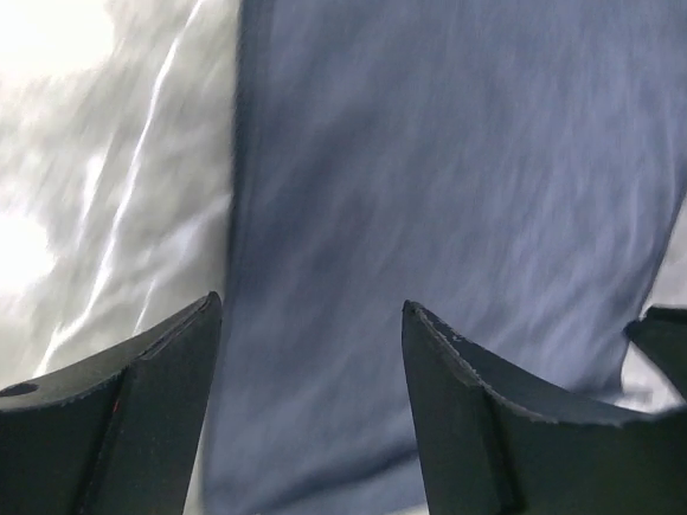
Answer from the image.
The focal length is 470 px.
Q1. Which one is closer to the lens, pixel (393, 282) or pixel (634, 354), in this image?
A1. pixel (393, 282)

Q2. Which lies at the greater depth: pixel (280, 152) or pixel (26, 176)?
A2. pixel (280, 152)

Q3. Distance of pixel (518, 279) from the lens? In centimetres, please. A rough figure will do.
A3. 27 cm

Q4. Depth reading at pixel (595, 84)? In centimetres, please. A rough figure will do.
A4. 26 cm

